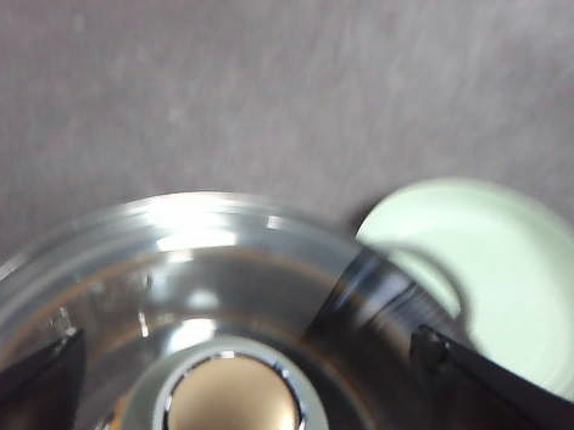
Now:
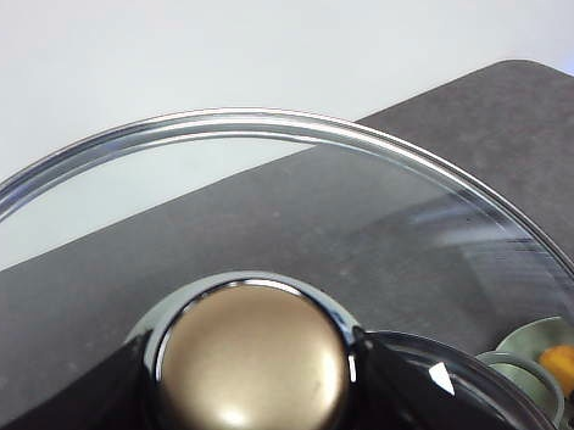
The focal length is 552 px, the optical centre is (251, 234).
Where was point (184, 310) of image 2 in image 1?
moved
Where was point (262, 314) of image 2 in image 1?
moved
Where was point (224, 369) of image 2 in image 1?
moved
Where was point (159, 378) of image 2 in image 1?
moved
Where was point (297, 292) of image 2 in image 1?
moved
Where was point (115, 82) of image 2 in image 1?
out of view
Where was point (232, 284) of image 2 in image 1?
moved
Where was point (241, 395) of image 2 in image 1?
moved
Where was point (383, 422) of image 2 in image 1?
on the gripper
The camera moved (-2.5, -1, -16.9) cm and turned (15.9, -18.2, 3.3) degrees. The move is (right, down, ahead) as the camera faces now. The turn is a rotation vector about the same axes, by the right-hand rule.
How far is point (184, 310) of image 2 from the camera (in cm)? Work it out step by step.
In image 1: it moved, so can't triangulate
Depth by eye ≈ 12.1 cm
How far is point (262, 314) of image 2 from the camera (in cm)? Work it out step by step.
In image 1: it moved, so can't triangulate
Depth by eye ≈ 11.8 cm
